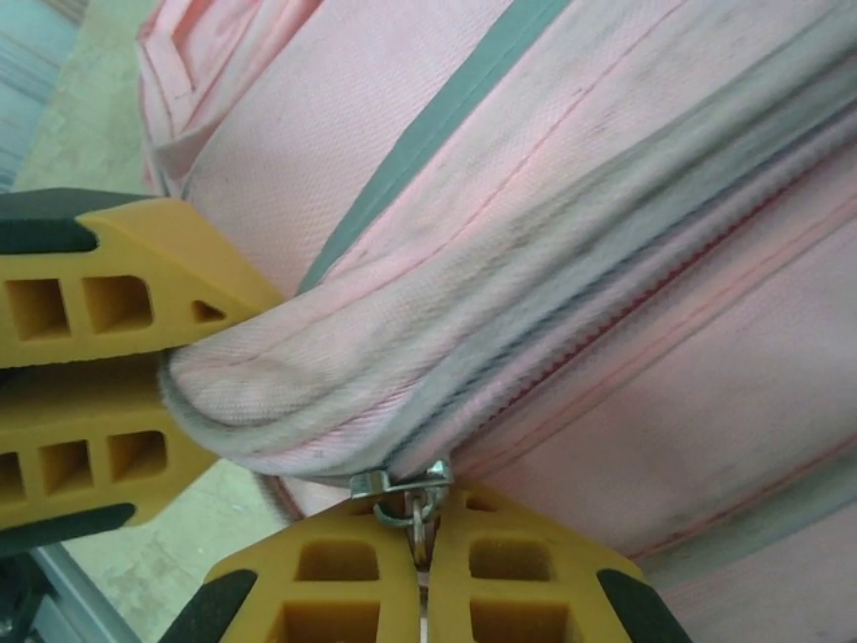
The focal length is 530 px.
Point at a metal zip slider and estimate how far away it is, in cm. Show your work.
Pixel: (423, 492)
Edge pixels: (386, 526), (449, 467)
Apparent size = sqrt((449 - 386)**2 + (526 - 467)**2) = 86 px
True size ~ 1.2 cm
Distance from the camera = focal length * true size / apparent size = 530 * 1.2 / 86 = 7.4 cm
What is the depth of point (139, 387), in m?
0.11
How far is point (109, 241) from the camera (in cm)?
8.8
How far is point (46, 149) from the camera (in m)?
0.56
